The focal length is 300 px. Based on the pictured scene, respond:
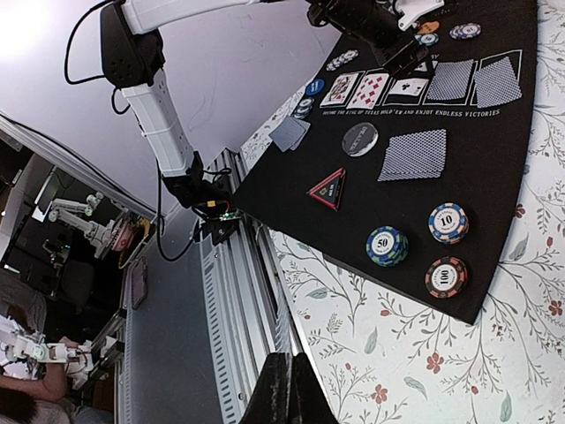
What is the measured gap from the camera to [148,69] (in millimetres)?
358

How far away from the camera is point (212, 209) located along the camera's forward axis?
1.944 feet

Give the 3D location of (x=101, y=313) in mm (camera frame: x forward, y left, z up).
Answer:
(2101, 1524, -859)

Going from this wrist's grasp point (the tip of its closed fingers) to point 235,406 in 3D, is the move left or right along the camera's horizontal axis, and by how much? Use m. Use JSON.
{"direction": "left", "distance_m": 0.069}

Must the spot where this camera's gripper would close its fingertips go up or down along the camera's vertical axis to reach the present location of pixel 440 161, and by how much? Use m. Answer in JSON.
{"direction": "up", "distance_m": 0.111}

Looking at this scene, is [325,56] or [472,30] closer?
[472,30]

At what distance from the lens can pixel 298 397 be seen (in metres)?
0.07

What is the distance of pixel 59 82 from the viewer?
1.783ft

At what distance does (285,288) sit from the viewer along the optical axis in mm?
406

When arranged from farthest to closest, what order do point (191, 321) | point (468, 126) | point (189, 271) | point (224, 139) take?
point (224, 139), point (189, 271), point (191, 321), point (468, 126)

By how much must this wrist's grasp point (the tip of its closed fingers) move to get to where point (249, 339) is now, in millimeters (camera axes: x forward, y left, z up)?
(310, 51, -133)

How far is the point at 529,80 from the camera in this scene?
0.852 feet

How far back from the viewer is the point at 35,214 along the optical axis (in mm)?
3379

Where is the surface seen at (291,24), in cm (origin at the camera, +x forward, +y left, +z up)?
(63.8, -1.9, 45.3)

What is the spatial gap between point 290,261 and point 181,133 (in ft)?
0.94

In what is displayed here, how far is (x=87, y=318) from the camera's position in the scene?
2165 mm

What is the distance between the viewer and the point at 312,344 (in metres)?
0.33

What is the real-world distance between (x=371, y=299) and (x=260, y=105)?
0.59 metres

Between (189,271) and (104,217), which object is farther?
(104,217)

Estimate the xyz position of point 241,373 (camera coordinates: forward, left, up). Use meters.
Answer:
(0.378, 0.060, -0.229)

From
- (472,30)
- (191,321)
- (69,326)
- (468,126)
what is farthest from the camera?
(69,326)

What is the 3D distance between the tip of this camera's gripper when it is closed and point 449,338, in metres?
0.22

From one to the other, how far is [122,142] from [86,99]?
151 mm

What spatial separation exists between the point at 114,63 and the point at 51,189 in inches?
30.59

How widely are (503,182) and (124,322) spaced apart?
92.6 cm

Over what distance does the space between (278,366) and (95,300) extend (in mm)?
2448

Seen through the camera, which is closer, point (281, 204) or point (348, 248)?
point (348, 248)
